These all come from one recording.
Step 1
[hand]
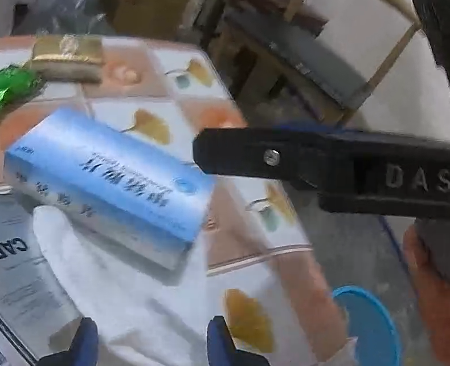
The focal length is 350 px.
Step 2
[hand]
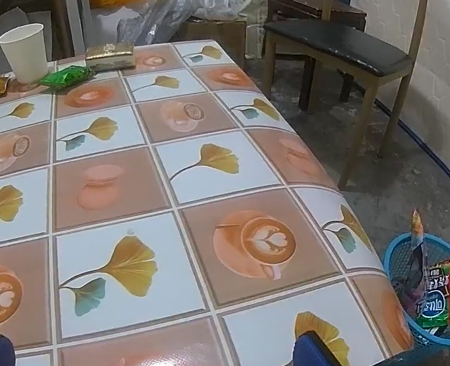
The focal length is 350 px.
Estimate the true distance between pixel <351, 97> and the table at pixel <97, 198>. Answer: 158.6 cm
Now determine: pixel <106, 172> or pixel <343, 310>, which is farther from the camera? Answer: pixel <106, 172>
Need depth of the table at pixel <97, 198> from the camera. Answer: 27.4 cm
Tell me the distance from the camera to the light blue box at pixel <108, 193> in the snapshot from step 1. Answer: 19.8 cm
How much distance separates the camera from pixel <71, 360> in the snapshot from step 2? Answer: 16.6 cm
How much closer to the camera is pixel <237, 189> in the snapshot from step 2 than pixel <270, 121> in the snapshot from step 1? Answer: 110.8 cm
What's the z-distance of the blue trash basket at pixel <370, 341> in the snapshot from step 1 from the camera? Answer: 71.5 cm
